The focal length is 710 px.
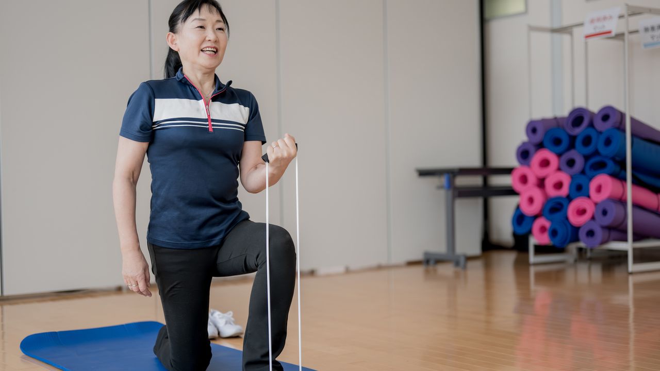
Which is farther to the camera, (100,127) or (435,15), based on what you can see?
(435,15)

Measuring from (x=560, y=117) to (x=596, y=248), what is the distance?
3.53 ft

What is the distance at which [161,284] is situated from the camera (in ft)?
7.09

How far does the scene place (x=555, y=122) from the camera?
545 cm

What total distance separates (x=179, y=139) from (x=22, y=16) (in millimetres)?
2705

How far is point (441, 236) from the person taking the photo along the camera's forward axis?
6184 millimetres

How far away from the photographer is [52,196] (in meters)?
4.34

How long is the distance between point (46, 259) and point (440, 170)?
294 cm

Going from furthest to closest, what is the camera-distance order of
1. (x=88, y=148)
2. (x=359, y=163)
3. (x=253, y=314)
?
1. (x=359, y=163)
2. (x=88, y=148)
3. (x=253, y=314)

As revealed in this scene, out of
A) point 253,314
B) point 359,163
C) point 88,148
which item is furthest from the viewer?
point 359,163

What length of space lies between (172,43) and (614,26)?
3904 mm

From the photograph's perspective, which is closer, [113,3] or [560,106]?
[113,3]

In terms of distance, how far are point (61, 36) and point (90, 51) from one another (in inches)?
7.5

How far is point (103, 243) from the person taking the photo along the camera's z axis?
450 centimetres

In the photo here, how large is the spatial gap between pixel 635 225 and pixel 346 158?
2.14 m

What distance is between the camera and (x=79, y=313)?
3828mm

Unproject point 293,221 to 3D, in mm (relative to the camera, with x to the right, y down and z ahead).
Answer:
(-267, 267, 5223)

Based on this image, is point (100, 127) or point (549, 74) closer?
point (100, 127)

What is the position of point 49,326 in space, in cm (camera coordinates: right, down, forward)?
(-136, 68, 345)

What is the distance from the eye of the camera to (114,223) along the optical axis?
4.56m

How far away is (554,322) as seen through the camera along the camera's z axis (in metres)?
3.33

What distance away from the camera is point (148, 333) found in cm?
320

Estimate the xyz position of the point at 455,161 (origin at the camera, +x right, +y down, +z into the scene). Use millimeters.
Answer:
(1098, -215, 6246)
